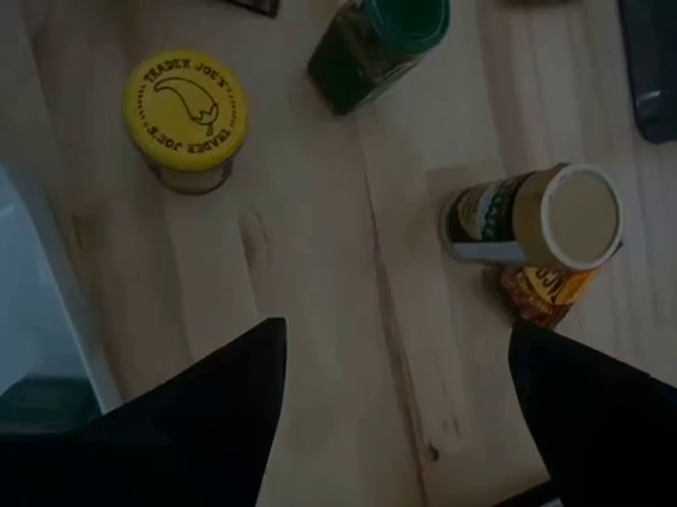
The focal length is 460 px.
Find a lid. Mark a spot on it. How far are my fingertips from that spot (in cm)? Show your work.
Where the fingertips would meet: pixel (404, 335), depth ≈ 10.9 cm
Lid: pixel (185, 104), depth ≈ 18.1 cm
Forward = object depth - fingertip depth = 18.1 - 10.9 = 7.2 cm
Right of the fingertips ≈ -8.0 cm
Down from the fingertips ≈ -7.9 cm
Total distance = sqrt(forward^2 + right^2 + down^2) = sqrt(7.2^2 + (-8.0)^2 + (-7.9)^2) = 13.4 cm
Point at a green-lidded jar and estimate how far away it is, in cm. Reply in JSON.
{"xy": [382, 33], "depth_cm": 21.2}
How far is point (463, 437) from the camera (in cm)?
35.0
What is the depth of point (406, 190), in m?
0.332
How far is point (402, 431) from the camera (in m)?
0.334
